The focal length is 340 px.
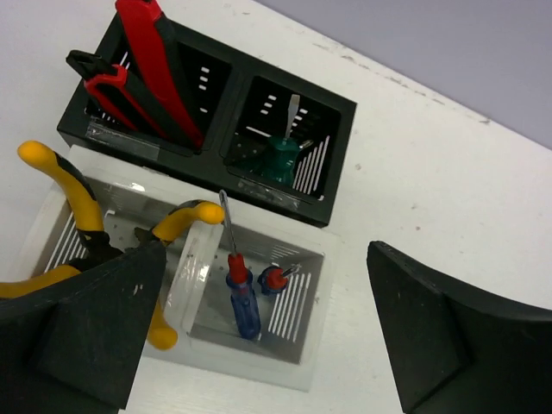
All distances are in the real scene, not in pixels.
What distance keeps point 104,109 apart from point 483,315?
0.22 metres

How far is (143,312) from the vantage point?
0.13m

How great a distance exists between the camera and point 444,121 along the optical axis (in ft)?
1.55

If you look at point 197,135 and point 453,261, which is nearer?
point 197,135

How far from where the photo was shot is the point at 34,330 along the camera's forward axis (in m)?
0.07

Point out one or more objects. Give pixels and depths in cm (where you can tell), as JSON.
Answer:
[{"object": "green screwdriver", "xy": [283, 159], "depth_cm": 27.0}, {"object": "white slotted bin", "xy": [290, 323], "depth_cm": 24.4}, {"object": "black perforated bin", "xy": [340, 121], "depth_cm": 26.4}, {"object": "red-handled screwdriver", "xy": [274, 279]}, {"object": "blue-handled screwdriver", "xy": [242, 307], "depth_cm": 25.5}]

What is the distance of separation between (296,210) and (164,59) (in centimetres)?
13.9

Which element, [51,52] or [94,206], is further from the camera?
[51,52]

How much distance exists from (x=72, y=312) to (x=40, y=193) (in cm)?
28.0

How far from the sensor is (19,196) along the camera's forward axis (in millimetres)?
300

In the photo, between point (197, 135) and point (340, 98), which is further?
point (197, 135)

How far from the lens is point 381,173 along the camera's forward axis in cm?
42.1

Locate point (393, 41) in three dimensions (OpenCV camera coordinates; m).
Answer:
(0.146, -0.214, 0.422)

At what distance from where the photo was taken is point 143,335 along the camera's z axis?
12.7 centimetres

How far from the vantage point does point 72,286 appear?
93 mm

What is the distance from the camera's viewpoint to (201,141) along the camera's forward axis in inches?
11.45

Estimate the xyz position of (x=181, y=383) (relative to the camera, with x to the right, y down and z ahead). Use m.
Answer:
(-0.089, 0.158, 0.307)

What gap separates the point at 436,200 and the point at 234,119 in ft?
1.03
